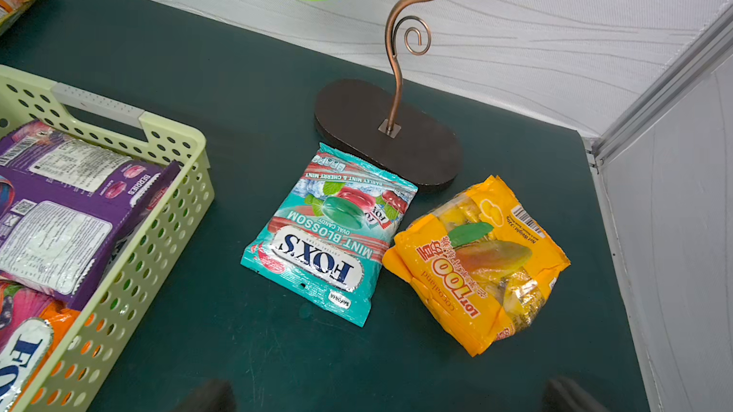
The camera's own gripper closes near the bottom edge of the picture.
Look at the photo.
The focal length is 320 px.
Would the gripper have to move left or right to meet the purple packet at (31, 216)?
left

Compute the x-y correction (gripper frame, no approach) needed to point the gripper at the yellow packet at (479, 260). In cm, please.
right by 10.0 centimeters; down by 10.8 centimeters

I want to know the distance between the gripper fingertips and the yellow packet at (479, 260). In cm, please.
around 27.1 centimeters

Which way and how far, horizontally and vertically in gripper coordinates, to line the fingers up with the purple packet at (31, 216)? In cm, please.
left by 29.1 centimeters; down by 3.2 centimeters

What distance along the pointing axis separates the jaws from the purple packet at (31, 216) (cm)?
around 17.1 centimeters

